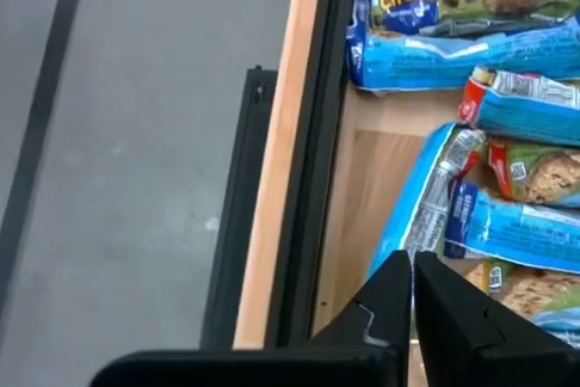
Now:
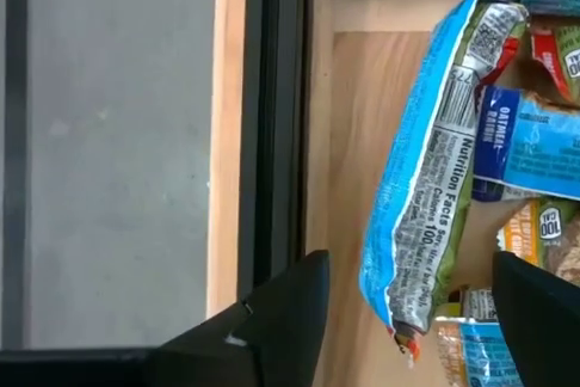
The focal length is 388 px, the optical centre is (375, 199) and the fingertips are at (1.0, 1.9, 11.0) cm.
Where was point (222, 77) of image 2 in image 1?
[274, 152]
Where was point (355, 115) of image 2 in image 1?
[365, 187]
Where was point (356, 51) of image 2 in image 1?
[370, 144]
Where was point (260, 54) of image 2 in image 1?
[306, 141]
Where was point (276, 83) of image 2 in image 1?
[314, 161]
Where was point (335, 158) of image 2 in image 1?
[349, 216]
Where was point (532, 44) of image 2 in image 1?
[489, 154]
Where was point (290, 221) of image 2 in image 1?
[313, 258]
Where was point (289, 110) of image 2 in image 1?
[321, 180]
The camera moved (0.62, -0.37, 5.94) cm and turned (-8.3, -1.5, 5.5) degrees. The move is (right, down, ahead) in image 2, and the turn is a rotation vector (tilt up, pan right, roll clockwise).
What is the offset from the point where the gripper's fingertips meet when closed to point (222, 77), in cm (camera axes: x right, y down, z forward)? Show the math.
Match in image 1: (274, 152)
Lens distortion: small
Corrected for the turn = (274, 152) rotated by (8.3, 1.5, -5.5) degrees = (275, 104)
Disparity in x = 275 - 222 = 53 px
Pixels from centre = 275 - 375 = -100 px
Depth = (focal length * move right - pixels from centre * move ahead) / disparity = (388 * 0.62 - (-100) * 5.94) / 53 = (240.56 - (-594)) / 53 = 834.56 / 53 = 15.7 cm
Right of the camera = (x - centre x) * depth / focal length = (222 - 375) * 15.7 / 388 = -6.2 cm
Down from the camera = (y - centre y) * depth / focal length = (77 - 199) * 15.7 / 388 = -4.9 cm
Offset = (right, down, depth) - fingertips = (-6.2, -4.9, 15.7) - (1.0, 1.9, 11.0) = (-7.2, -6.8, 4.7) cm
Would the fingertips close on that exact spot? no
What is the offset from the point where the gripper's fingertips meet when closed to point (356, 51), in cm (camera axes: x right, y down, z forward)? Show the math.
Match in image 1: (370, 144)
Lens distortion: small
Corrected for the turn = (370, 144) rotated by (8.3, 1.5, -5.5) degrees = (372, 85)
Disparity in y = 85 - 51 = 34 px
Pixels from centre = 85 - 199 = -114 px
Depth = (focal length * move down - pixels from centre * move ahead) / disparity = (388 * (-0.37) - (-114) * 5.94) / 34 = (-143.56 - (-677.16)) / 34 = 533.6 / 34 = 15.7 cm
Right of the camera = (x - centre x) * depth / focal length = (356 - 375) * 15.7 / 388 = -0.8 cm
Down from the camera = (y - centre y) * depth / focal length = (51 - 199) * 15.7 / 388 = -6.0 cm
Offset = (right, down, depth) - fingertips = (-0.8, -6.0, 15.7) - (1.0, 1.9, 11.0) = (-1.8, -7.9, 4.7) cm
Would the fingertips close on that exact spot? no
